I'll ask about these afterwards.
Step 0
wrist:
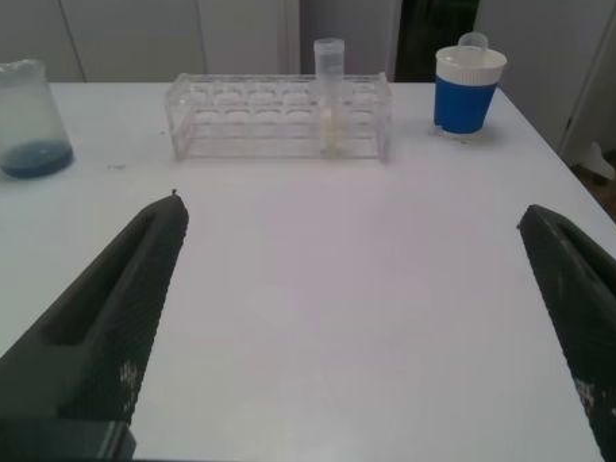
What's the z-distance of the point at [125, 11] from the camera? 130.1 cm
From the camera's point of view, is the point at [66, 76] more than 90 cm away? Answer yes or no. Yes
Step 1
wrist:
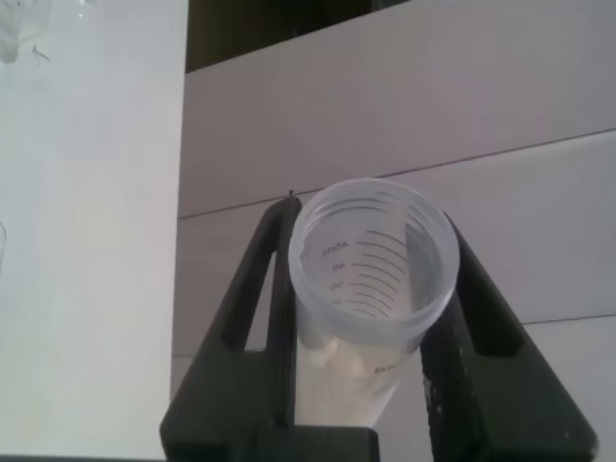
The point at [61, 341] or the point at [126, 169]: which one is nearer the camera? The point at [61, 341]
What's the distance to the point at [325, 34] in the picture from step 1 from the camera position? 113.4 cm
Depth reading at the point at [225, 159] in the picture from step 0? 49.9 cm
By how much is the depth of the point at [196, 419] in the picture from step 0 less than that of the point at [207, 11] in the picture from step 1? 202.6 cm
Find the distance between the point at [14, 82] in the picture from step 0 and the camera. 42.1 cm
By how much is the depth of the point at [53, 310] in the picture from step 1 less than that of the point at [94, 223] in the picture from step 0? 15.3 cm
